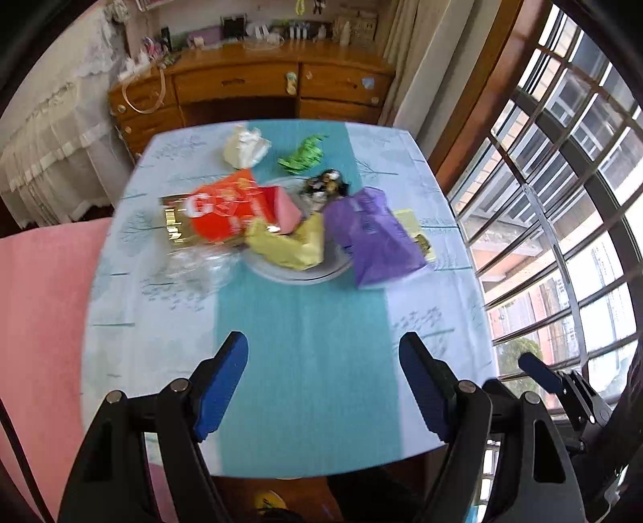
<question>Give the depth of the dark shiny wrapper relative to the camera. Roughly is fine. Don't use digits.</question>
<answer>Thirty-five centimetres.</answer>
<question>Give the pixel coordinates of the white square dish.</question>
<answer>No white square dish visible.</answer>
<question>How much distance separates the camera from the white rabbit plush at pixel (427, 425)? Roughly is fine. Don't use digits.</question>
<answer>White rabbit plush not found.</answer>
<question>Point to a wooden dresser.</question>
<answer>(261, 84)</answer>
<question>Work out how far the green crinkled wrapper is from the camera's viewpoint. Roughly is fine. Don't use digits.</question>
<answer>Thirty-nine centimetres.</answer>
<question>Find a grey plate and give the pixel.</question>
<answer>(297, 274)</answer>
